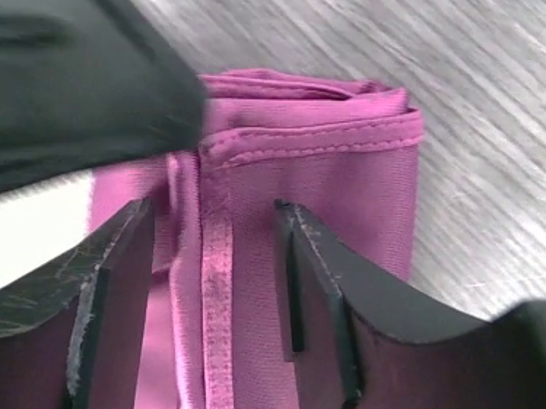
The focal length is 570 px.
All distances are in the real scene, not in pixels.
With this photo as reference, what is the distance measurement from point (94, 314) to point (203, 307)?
0.06 m

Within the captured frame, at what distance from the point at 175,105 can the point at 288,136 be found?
4.3 cm

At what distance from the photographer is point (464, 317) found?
0.08 m

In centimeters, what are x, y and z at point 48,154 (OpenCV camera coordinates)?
(-3.5, -0.8, 8.6)

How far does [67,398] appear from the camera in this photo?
0.242ft

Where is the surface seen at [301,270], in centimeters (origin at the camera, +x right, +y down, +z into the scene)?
(0.5, 1.3, 11.6)

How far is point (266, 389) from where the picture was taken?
0.522ft

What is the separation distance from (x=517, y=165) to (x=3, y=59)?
129 millimetres

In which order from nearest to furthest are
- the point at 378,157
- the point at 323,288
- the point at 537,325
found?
the point at 537,325
the point at 323,288
the point at 378,157

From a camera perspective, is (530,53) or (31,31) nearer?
(31,31)

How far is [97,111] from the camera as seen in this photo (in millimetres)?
90

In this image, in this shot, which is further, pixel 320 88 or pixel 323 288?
pixel 320 88

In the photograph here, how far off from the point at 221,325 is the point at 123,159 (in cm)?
6.7

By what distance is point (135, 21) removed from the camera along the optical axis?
87 millimetres

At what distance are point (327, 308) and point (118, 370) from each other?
0.04m

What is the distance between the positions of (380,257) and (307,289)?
51 millimetres

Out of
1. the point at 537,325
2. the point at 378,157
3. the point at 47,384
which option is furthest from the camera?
the point at 378,157

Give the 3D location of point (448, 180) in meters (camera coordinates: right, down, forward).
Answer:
(0.047, -0.007, 0.159)

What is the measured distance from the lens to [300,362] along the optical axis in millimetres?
118

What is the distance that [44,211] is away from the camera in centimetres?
18.7

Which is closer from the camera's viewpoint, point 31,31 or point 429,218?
point 31,31

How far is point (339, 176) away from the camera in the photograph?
0.15 m

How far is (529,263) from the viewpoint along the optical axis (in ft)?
0.52
